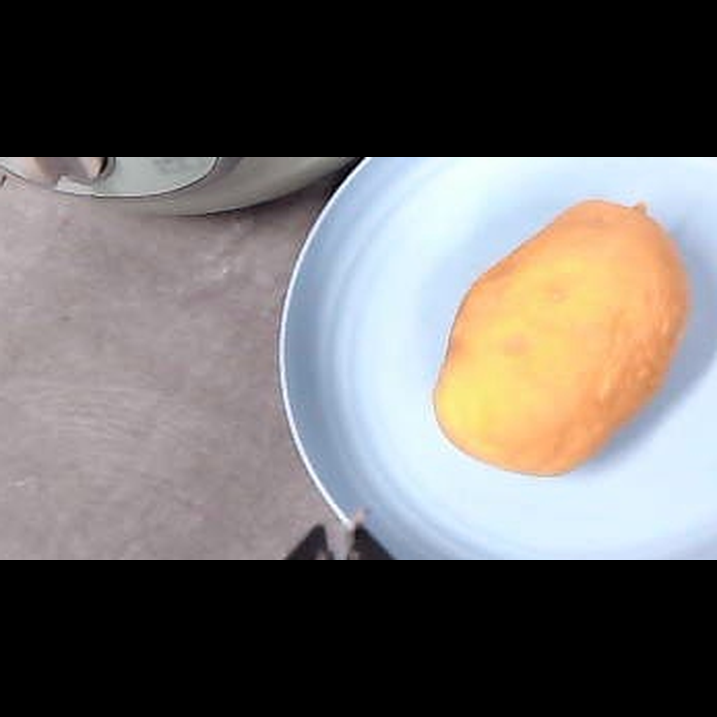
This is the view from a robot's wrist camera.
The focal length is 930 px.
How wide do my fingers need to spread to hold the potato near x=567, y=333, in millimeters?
61 millimetres
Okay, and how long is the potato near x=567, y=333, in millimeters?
91 millimetres
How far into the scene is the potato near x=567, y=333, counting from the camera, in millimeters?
266 millimetres
